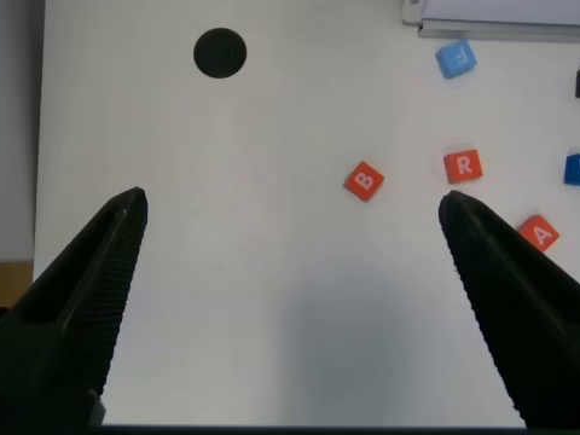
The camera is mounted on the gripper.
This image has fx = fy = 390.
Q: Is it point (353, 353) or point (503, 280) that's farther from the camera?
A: Of point (353, 353) and point (503, 280), the one with the larger depth is point (353, 353).
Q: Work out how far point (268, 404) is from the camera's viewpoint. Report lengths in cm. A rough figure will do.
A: The depth at point (268, 404) is 40 cm.
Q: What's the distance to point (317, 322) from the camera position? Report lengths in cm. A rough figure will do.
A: Seen from the camera, point (317, 322) lies at a depth of 41 cm.
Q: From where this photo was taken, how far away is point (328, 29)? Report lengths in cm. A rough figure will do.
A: Seen from the camera, point (328, 29) lies at a depth of 44 cm.
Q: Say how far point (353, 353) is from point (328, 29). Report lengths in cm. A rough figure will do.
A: As the crow flies, point (353, 353) to point (328, 29) is 35 cm.
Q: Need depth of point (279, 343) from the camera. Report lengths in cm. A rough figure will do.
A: Relative to the camera, point (279, 343) sits at a depth of 40 cm.
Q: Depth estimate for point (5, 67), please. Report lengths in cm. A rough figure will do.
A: Seen from the camera, point (5, 67) lies at a depth of 38 cm.
